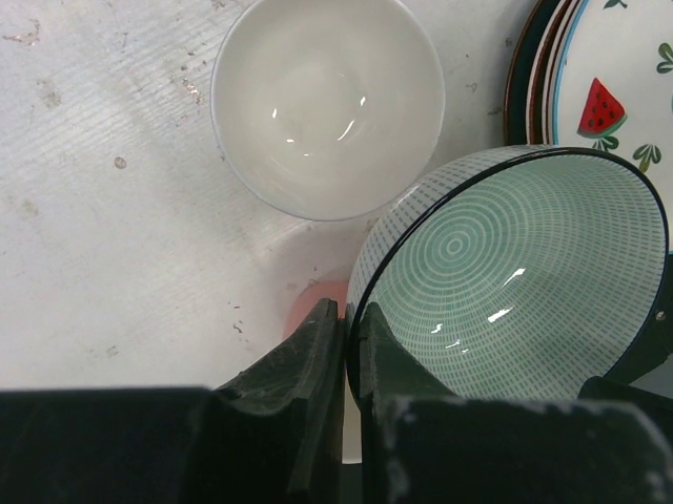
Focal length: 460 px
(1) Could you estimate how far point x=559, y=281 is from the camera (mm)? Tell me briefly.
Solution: Point x=559, y=281 sits about 172 mm away.
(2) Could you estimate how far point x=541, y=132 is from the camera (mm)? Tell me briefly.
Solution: Point x=541, y=132 sits about 257 mm away.
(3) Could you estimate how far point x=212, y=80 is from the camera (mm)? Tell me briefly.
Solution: Point x=212, y=80 sits about 252 mm away.
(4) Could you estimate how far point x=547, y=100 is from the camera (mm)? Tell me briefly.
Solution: Point x=547, y=100 sits about 247 mm away.
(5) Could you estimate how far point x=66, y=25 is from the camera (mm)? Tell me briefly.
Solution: Point x=66, y=25 sits about 255 mm away.
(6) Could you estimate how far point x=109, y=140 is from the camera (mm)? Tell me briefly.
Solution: Point x=109, y=140 sits about 275 mm away.
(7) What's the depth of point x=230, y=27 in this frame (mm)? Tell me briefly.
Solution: Estimated at 267 mm.
